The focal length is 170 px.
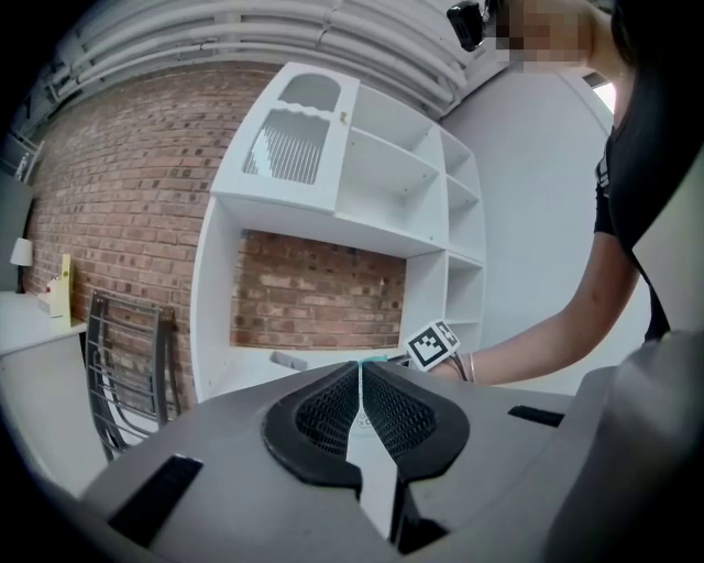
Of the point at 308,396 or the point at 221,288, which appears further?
the point at 221,288

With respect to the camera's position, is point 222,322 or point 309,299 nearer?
point 222,322

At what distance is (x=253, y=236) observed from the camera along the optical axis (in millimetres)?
593

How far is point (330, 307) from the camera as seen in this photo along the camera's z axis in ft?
2.329

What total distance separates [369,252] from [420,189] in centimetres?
37.6

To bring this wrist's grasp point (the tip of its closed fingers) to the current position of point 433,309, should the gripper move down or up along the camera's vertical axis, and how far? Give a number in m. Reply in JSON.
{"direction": "down", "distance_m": 0.056}

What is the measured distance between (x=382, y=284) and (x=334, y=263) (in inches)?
10.03

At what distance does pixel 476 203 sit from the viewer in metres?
0.688

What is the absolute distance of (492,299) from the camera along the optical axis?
2.270 ft

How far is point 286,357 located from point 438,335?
50.7cm

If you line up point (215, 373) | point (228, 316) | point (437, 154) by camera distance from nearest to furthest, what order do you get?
point (215, 373) → point (228, 316) → point (437, 154)

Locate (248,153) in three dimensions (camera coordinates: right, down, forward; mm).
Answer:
(-269, -312, 308)

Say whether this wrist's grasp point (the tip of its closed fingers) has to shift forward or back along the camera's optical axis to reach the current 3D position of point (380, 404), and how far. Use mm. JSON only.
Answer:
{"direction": "back", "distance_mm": 27}

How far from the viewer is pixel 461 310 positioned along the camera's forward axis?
2.373ft

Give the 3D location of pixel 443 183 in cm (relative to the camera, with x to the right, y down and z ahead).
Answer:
(34.5, -38.7, 56.9)

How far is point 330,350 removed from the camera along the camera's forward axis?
704 millimetres

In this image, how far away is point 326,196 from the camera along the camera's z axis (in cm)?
37.5

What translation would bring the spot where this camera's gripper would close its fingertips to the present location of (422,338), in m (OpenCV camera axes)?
(0.106, 0.048, 0.160)

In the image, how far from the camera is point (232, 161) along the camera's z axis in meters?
0.293

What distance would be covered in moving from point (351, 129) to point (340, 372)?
629 mm

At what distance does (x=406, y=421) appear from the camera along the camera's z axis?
0.204 feet

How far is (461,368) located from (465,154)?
3.515ft

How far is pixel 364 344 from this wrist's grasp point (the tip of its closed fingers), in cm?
70.6

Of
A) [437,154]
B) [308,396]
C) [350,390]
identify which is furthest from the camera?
[437,154]

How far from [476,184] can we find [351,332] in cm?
98.3

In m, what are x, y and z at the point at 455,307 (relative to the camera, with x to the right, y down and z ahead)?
(0.491, 0.138, 0.756)

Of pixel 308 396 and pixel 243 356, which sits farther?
pixel 243 356
